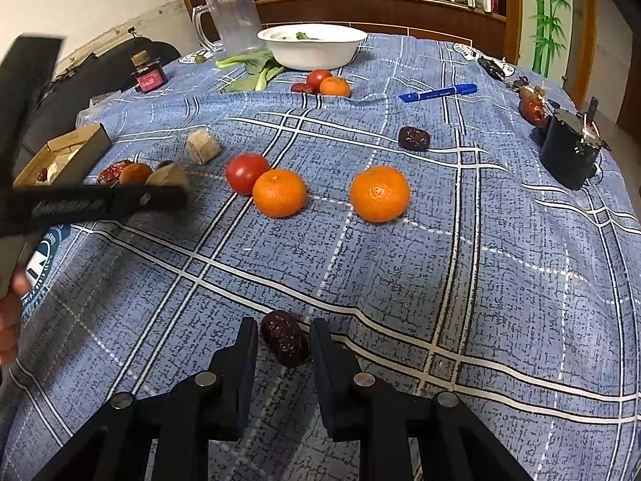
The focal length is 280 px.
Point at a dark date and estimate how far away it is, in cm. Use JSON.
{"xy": [280, 332], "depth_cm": 11.1}
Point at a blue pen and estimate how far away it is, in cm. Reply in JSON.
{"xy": [462, 88], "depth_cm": 23.7}
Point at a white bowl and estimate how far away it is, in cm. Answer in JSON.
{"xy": [333, 51], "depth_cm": 27.7}
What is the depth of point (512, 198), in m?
0.139
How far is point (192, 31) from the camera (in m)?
1.200
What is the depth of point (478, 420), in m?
0.052
